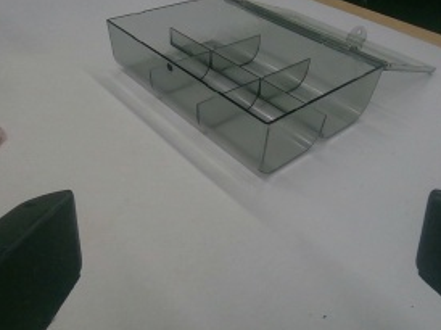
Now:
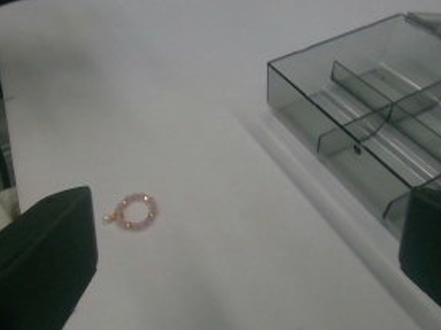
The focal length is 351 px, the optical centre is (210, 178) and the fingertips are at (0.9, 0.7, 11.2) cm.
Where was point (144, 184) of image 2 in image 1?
out of view
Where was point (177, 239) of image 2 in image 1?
[23, 154]
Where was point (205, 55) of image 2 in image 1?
[65, 33]
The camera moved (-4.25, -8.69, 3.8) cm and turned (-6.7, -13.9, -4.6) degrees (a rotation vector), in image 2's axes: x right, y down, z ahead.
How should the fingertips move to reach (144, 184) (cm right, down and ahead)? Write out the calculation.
Same point in image 1: out of view, so can't triangulate
Depth ≈ 23.7 cm
Right of the camera = (x − centre x) × depth / focal length = (144 − 210) × 23.7 / 351 = -4.5 cm
Down from the camera = (y − centre y) × depth / focal length = (184 − 178) × 23.7 / 351 = 0.4 cm
Offset = (right, down, depth) − fingertips = (-4.5, 0.4, 23.7) − (0.9, 0.7, 11.2) = (-5.4, -0.3, 12.5) cm
Between the fingers? no
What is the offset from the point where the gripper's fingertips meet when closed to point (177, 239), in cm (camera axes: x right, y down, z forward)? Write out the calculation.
Same point in image 1: (23, 154)
Lens distortion: small
With the camera's turn undone = (23, 154) rotated by (6.7, 13.9, 4.6) degrees = (123, 106)
Disparity in y = 106 − 239 = -133 px
Pixels from centre = 106 − 178 = -72 px
Depth = (focal length × move down − pixels from centre × move ahead) / disparity = (351 × (-8.69) − (-72) × 3.8) / (-133) = (-3050.19 − (-273.6)) / (-133) = -2776.59 / (-133) = 20.9 cm
Right of the camera = (x − centre x) × depth / focal length = (177 − 210) × 20.9 / 351 = -2.0 cm
Down from the camera = (y − centre y) × depth / focal length = (239 − 178) × 20.9 / 351 = 3.6 cm
Offset = (right, down, depth) − fingertips = (-2.0, 3.6, 20.9) − (0.9, 0.7, 11.2) = (-2.9, 2.9, 9.7) cm
Between the fingers? no
